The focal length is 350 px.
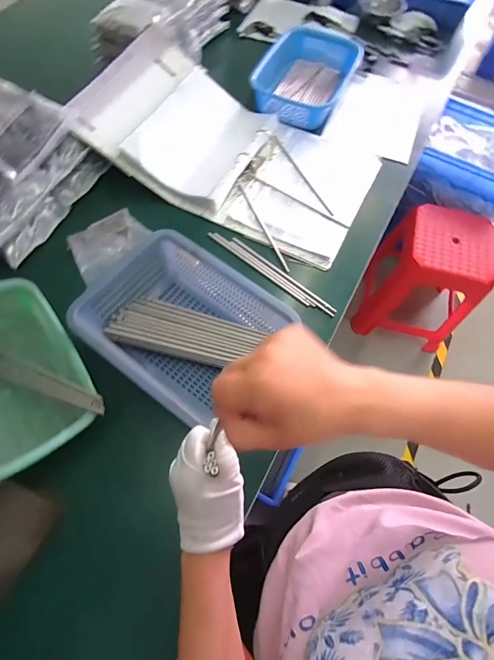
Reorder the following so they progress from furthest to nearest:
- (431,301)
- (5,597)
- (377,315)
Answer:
1. (431,301)
2. (377,315)
3. (5,597)

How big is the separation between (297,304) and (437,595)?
1.580 ft

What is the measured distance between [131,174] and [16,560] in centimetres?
66.4

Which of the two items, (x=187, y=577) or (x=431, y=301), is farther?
(x=431, y=301)

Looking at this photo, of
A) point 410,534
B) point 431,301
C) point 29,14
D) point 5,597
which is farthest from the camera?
point 431,301

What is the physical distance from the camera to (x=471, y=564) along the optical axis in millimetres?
215

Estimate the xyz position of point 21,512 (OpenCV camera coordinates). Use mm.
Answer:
(-300, 242, 464)

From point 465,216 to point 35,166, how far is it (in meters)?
1.18

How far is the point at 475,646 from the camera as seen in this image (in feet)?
0.59

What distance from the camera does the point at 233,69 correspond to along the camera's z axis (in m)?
0.94

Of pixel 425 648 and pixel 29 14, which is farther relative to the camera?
pixel 29 14

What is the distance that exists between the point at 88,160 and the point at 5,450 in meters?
0.56

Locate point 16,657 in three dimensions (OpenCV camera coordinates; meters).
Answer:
(-0.280, 0.396, 0.423)

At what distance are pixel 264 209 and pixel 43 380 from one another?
0.51 meters

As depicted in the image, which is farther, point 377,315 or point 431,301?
point 431,301

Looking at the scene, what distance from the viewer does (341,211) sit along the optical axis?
0.72 metres

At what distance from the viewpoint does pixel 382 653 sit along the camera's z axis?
198mm

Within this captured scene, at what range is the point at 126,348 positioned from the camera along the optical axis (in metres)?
0.59

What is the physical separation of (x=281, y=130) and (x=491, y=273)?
0.72 metres

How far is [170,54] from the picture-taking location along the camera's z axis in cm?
76.8

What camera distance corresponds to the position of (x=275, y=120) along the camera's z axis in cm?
79.6

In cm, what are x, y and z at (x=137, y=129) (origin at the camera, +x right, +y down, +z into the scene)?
(-22.7, -41.6, 72.3)

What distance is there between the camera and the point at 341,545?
33.9 centimetres
